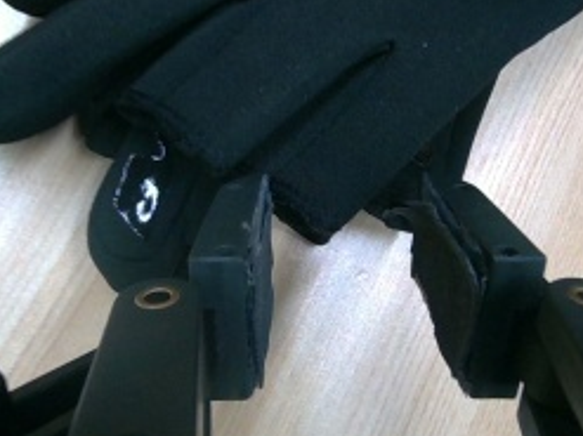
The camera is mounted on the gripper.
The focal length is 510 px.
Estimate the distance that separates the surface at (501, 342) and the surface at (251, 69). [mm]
84
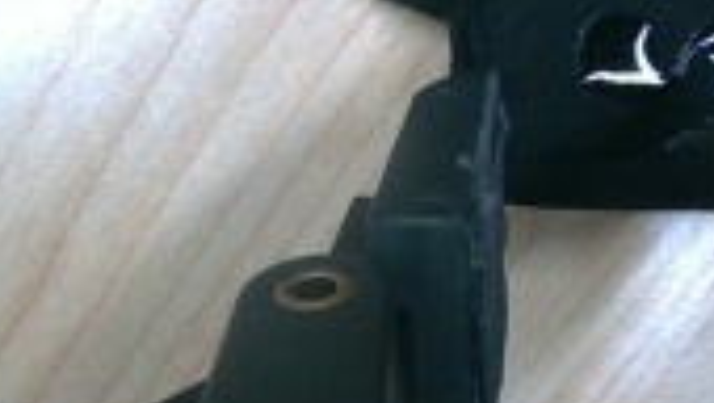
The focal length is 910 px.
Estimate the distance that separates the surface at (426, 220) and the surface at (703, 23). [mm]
44
